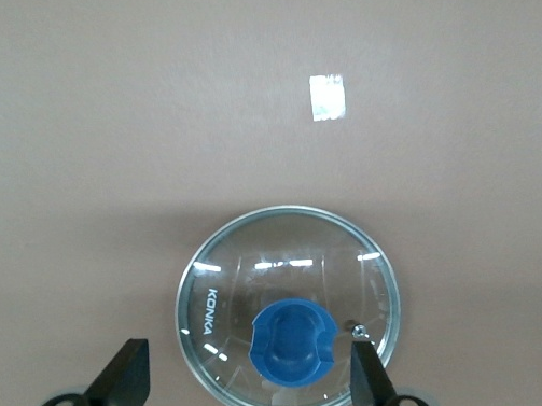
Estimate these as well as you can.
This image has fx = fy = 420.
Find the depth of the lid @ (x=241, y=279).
0.321 m.
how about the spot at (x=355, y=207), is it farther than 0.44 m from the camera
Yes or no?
No.
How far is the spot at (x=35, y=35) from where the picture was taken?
0.299 m.
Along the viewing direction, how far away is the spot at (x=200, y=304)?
0.322 m.
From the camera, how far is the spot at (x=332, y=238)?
0.317 m.
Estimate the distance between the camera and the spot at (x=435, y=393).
0.334 m.
